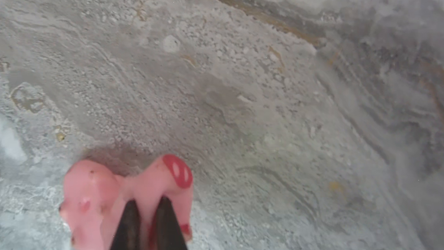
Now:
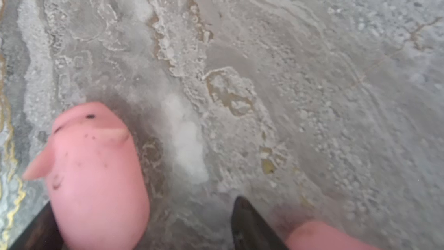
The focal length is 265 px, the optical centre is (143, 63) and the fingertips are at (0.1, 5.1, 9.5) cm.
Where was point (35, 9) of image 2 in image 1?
out of view
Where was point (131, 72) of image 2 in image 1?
out of view
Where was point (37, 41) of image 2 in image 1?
out of view
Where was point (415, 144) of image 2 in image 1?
[146, 86]
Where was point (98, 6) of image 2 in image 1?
out of view
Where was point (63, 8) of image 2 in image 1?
out of view
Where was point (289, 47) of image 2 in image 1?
[59, 53]
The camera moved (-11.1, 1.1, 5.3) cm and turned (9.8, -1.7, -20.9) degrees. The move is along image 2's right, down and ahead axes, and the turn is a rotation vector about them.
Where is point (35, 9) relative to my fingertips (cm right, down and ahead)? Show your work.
Same point in image 1: out of view, so can't triangulate
Depth ≈ 12.3 cm
Right of the camera ≈ -5.1 cm
Down from the camera ≈ -2.3 cm
From the fingertips = (right, down, depth) - fingertips = (-5.1, -2.3, 12.3) - (0.1, 5.1, 9.5) = (-5.2, -7.4, 2.8) cm
Would closing now pinch that exact spot? no
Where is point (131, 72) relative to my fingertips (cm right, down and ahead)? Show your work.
Same point in image 1: out of view, so can't triangulate
Depth ≈ 11.4 cm
Right of the camera = (x - centre x) · depth / focal length = (131 - 143) · 11.4 / 265 = -0.5 cm
Down from the camera = (y - centre y) · depth / focal length = (72 - 63) · 11.4 / 265 = 0.4 cm
From the fingertips = (right, down, depth) - fingertips = (-0.5, 0.4, 11.4) - (0.1, 5.1, 9.5) = (-0.6, -4.7, 1.9) cm
Would closing now pinch that exact spot? no
